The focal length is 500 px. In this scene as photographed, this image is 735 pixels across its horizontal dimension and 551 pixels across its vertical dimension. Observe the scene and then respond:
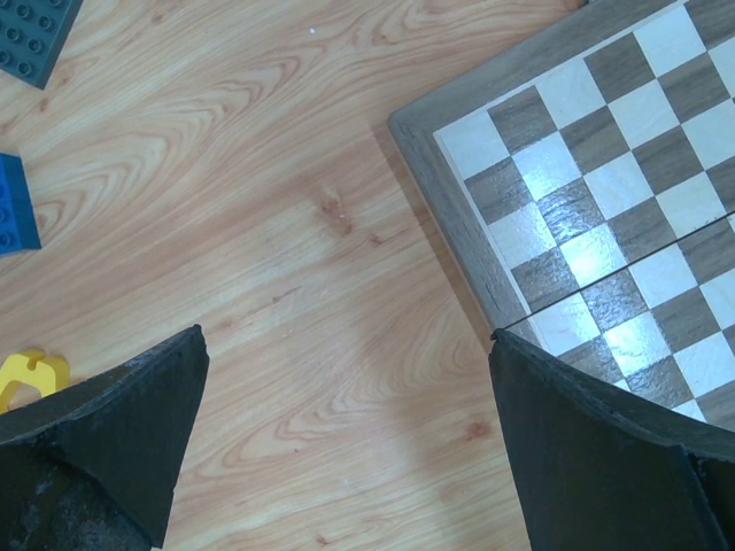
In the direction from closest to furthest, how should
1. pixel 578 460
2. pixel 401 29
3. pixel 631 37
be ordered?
1. pixel 578 460
2. pixel 631 37
3. pixel 401 29

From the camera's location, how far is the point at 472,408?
32.5 centimetres

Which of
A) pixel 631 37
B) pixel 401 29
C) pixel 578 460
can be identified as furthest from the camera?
pixel 401 29

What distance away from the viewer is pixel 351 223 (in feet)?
1.06

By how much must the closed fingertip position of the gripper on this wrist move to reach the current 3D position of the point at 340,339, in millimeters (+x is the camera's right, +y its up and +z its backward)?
(-12, -23, -177)

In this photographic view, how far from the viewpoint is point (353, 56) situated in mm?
316

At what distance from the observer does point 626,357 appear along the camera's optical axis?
11.60 inches

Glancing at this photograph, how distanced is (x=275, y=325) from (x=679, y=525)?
281mm

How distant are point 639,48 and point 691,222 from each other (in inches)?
4.07

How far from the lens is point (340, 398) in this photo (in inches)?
12.94

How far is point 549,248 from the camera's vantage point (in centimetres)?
29.3

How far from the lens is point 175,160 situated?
12.75 inches

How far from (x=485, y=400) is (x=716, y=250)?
6.31 inches

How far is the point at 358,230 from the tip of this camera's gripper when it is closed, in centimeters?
17.9

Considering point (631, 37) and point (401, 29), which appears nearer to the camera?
point (631, 37)

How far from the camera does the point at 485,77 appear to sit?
11.42 inches

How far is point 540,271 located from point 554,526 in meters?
0.21

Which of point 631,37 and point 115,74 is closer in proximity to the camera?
point 631,37

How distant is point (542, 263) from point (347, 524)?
21.4 centimetres

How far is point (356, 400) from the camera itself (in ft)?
1.08

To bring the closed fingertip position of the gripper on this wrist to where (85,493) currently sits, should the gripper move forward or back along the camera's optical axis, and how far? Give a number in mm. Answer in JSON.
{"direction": "back", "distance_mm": 70}

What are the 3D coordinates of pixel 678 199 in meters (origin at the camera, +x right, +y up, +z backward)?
(0.178, 0.044, -0.288)

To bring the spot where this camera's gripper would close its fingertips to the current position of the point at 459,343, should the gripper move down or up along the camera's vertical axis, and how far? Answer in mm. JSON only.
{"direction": "down", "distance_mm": 25}

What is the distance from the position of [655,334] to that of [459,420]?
0.13 meters

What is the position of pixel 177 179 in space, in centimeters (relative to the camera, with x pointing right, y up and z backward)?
(-12.6, 6.3, -32.5)

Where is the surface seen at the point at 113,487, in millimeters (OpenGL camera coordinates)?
(-47, -39, -89)
